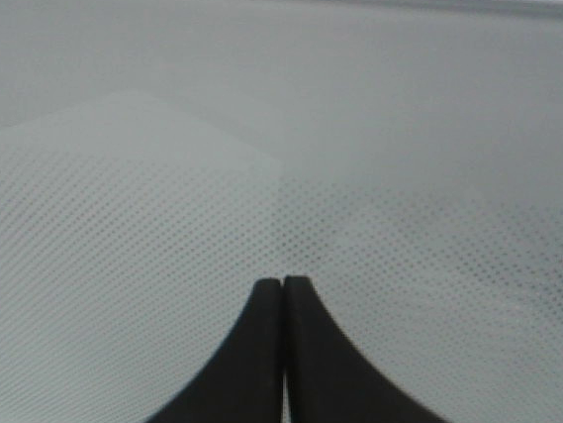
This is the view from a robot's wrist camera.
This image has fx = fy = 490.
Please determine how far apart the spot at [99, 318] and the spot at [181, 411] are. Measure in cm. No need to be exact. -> 19cm.
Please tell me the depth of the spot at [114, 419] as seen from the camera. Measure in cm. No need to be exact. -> 29cm.
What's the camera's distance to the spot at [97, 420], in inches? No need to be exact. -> 11in.
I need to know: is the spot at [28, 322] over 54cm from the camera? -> No.
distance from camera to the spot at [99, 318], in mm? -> 241mm.
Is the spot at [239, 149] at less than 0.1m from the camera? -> No.
